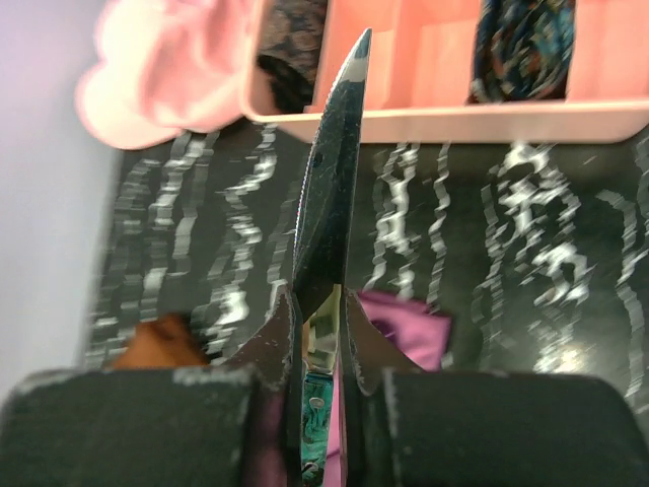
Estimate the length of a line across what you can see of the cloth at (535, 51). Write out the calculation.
True span ≈ 5.7 cm
Edge pixels: (475, 50), (572, 53)
Apparent span = √((572 − 475)² + (53 − 50)²) = 97 px
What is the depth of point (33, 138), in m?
0.491
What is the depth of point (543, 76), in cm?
26.0
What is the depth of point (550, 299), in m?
0.292
